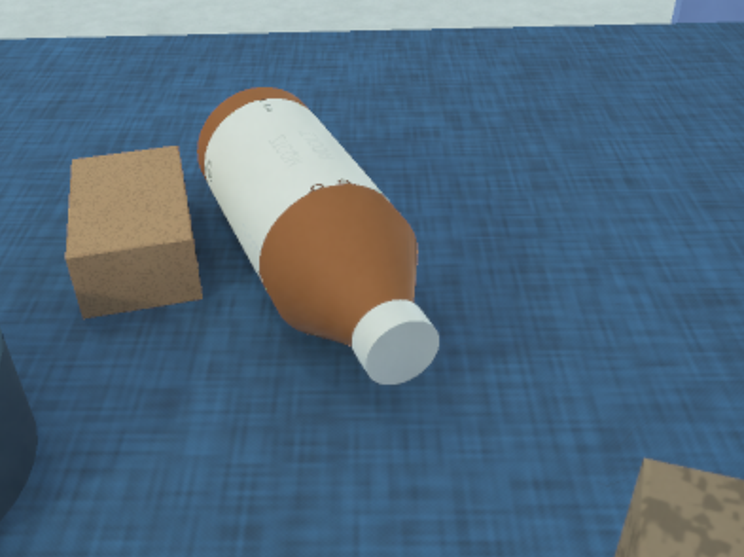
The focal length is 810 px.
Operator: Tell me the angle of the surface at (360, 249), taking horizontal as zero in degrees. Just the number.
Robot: 30
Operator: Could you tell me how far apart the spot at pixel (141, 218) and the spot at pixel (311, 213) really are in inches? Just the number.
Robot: 3.7
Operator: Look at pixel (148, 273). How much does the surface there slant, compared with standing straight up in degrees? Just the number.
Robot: 0
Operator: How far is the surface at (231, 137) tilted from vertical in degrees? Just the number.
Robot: 50
